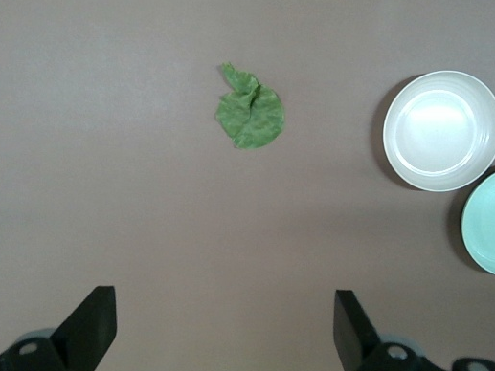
What's the leaf near column 251, row 111's width?
approximately 10.8cm
How much distance separates the camera from the leaf near column 251, row 111?
approximately 61.4cm
